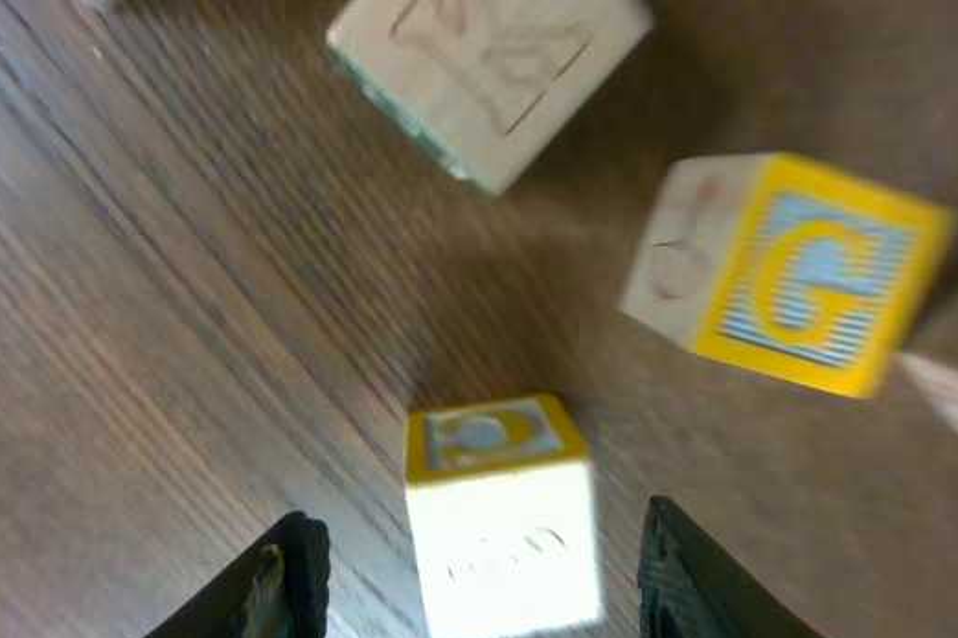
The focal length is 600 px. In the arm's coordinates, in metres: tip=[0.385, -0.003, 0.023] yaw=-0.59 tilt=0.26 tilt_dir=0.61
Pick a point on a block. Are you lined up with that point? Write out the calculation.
Block: at (789, 250)
Spot straight below the gripper: (457, 543)
Offset right in the picture ≈ 0.048 m
Offset up in the picture ≈ 0.047 m
Picture right, in the arm's axes = (cos(yaw), sin(yaw)) = (cos(-0.59), sin(-0.59)) = (0.831, -0.556)
Picture up, in the arm's axes = (-sin(yaw), cos(yaw)) = (0.556, 0.831)
Move = offset right * picture right + offset up * picture up = 0.048 * (0.831, -0.556) + 0.047 * (0.556, 0.831) = (0.066, 0.012) m
Goal = tip + move = (0.385, -0.003) + (0.066, 0.012) = (0.451, 0.009) m
Distance to move = sqrt(0.066^2 + 0.012^2) = 0.067 m
Lined up (within 0.02 m)? 0.067 >= 0.02, so no
